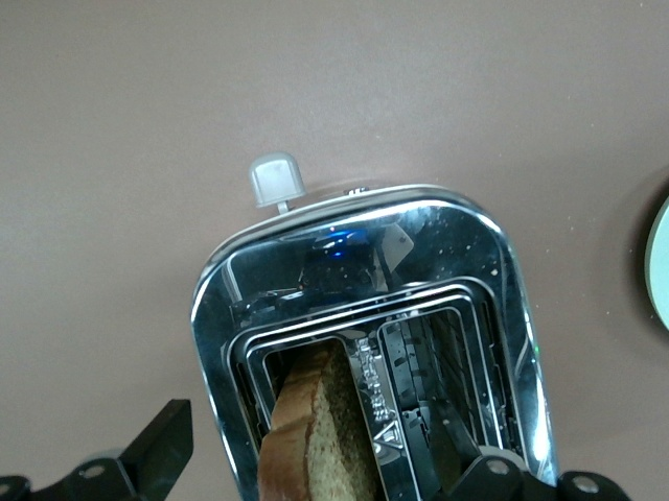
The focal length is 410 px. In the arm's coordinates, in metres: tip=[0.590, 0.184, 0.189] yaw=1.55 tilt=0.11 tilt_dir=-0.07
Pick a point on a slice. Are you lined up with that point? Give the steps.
Slice: at (317, 458)
Spot straight below the gripper: (314, 387)
Gap right in the picture ≈ 0.002 m
Gap up in the picture ≈ -0.018 m
Picture right, in the arm's axes = (cos(yaw), sin(yaw)) = (cos(1.55), sin(1.55)) = (0.021, 1.000)
Picture up, in the arm's axes = (-sin(yaw), cos(yaw)) = (-1.000, 0.021)
Move = gap right * picture right + gap up * picture up = 0.002 * (0.021, 1.000) + (-0.018) * (-1.000, 0.021) = (0.018, 0.002) m
Target = tip + move = (0.590, 0.184) + (0.018, 0.002) = (0.608, 0.186) m
Distance to move = sqrt(0.018^2 + 0.002^2) = 0.018 m
Lined up (within 0.02 m)? 0.018 < 0.02, so yes
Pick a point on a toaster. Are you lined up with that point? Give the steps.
Toaster: at (402, 273)
Spot straight below the gripper: (314, 387)
Gap right in the picture ≈ 0.039 m
Gap up in the picture ≈ 0.052 m
Picture right, in the arm's axes = (cos(yaw), sin(yaw)) = (cos(1.55), sin(1.55)) = (0.021, 1.000)
Picture up, in the arm's axes = (-sin(yaw), cos(yaw)) = (-1.000, 0.021)
Move = gap right * picture right + gap up * picture up = 0.039 * (0.021, 1.000) + 0.052 * (-1.000, 0.021) = (-0.051, 0.040) m
Target = tip + move = (0.590, 0.184) + (-0.051, 0.040) = (0.539, 0.224) m
Distance to move = sqrt((-0.051)^2 + 0.040^2) = 0.065 m
Lined up (within 0.02 m)? 0.065 >= 0.02, so no
